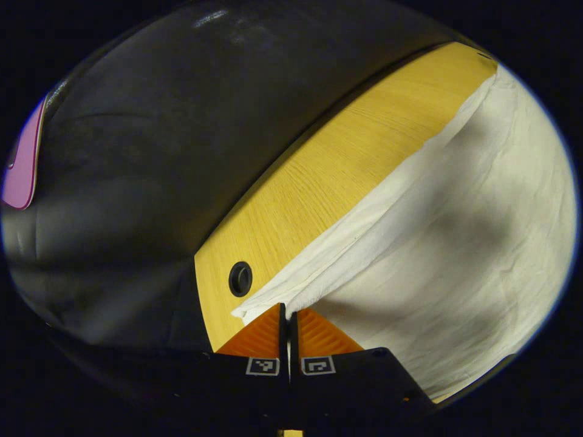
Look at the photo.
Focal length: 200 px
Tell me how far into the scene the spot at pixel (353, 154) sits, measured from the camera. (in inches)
7.7 inches.
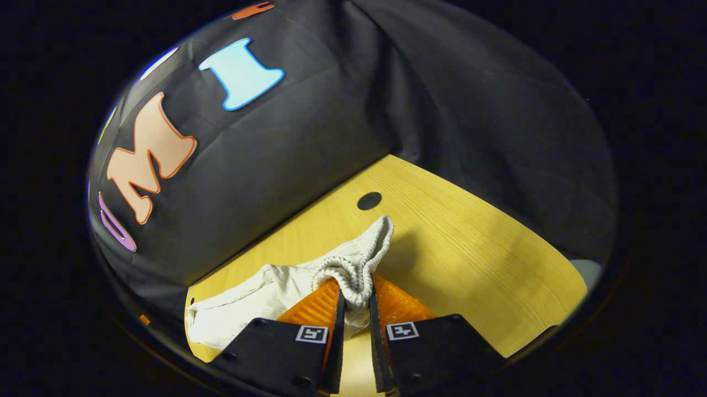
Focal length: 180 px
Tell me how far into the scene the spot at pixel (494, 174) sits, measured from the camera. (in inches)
17.4 inches.
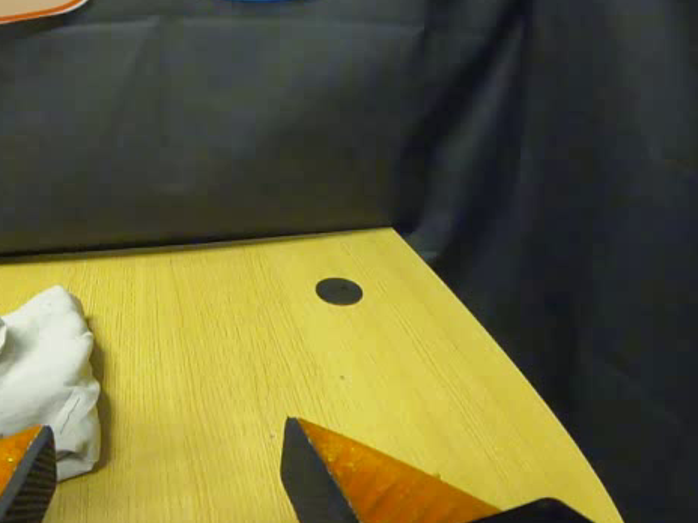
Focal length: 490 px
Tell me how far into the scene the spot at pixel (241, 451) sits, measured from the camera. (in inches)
14.3 inches.
